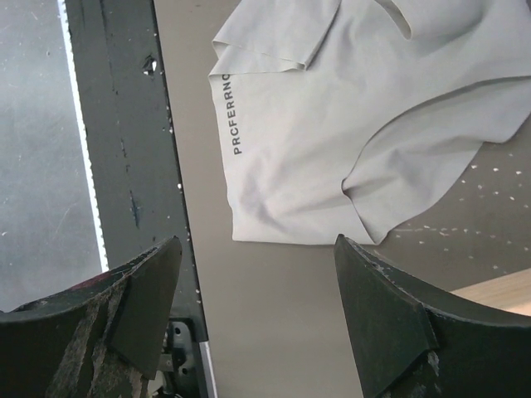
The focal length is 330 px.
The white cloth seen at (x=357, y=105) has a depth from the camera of 23.5 cm.
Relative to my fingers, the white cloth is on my right.
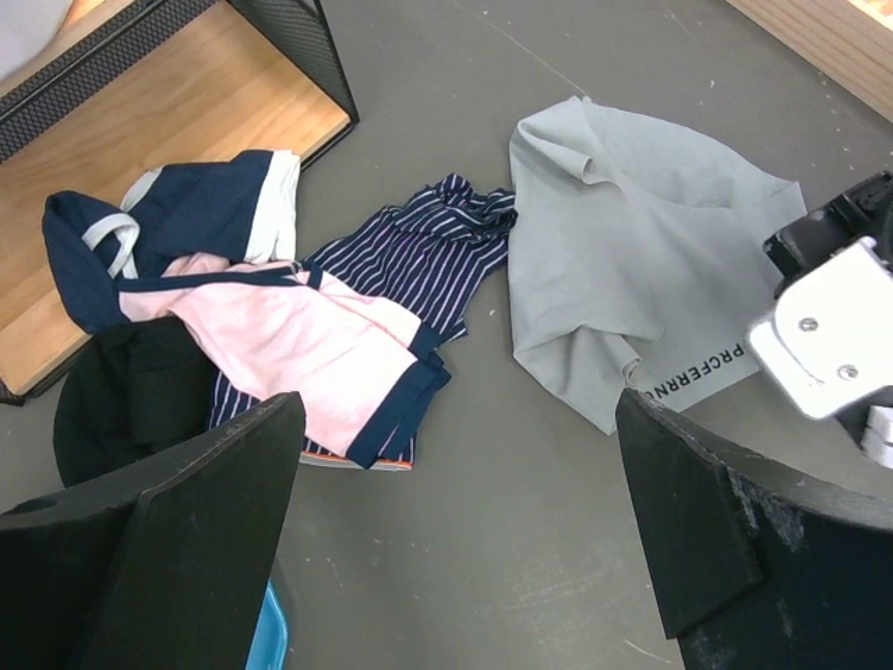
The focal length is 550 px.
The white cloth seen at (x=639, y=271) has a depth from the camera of 35.8 cm.
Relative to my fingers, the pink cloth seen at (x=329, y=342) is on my left.
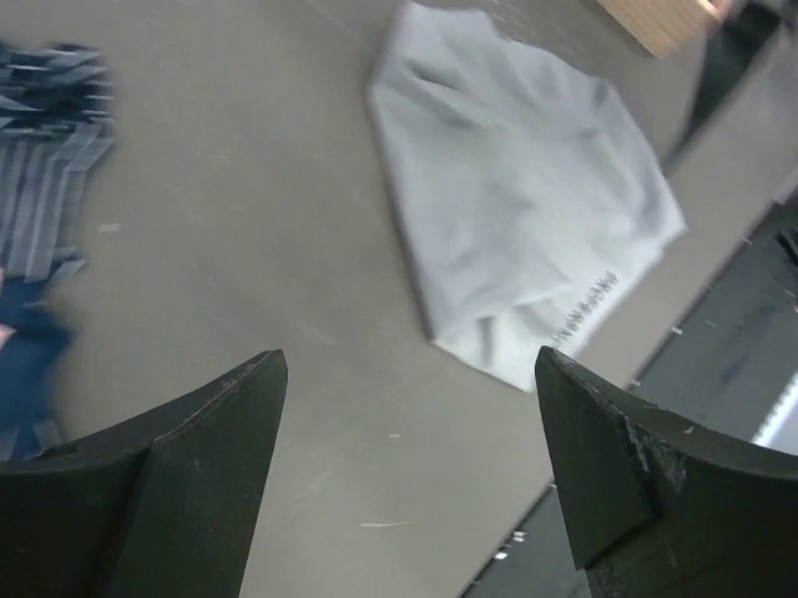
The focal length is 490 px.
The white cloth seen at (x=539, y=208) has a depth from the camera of 31.7 cm.
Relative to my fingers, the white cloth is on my right.
